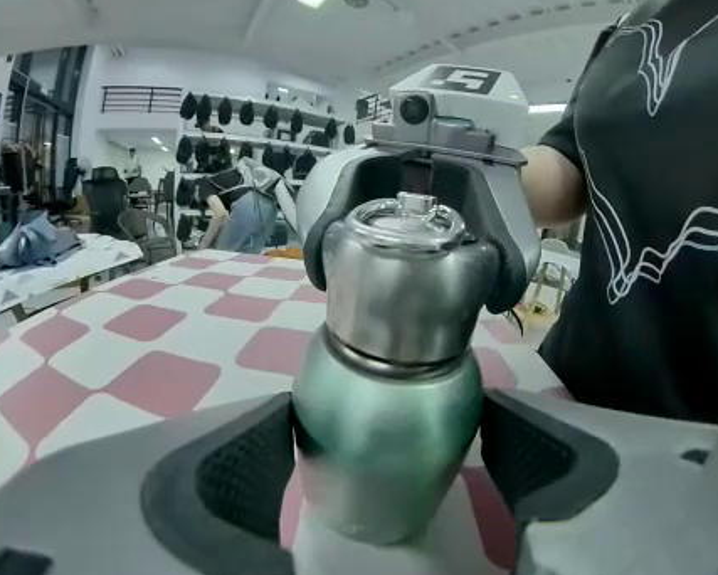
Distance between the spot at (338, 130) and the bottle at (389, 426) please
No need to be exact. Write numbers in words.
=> one hundred thirty-three inches
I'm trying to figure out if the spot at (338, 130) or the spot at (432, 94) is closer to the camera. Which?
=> the spot at (432, 94)
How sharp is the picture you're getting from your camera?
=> It is fairly soft and a little blurry, especially in the background.
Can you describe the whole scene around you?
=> A metallic bottle with a silver top and a green-tinted body stands on a pink and white checkered surface, between my gripper's jaws at the bottom and another gripper that is around its top. A person in a black shirt with white line patterns stands on the right. Behind them is a bright room with chairs, someone leaning over, and rows of dark objects on a white wall.
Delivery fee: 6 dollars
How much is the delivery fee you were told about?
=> 6 dollars
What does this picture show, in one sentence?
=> It shows two grippers around a silver and green metallic bottle on a pink and white checkered table, with people in the room nearby.
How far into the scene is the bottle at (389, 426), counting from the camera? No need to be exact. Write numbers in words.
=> three inches
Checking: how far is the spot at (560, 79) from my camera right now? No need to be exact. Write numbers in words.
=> seventy-seven inches
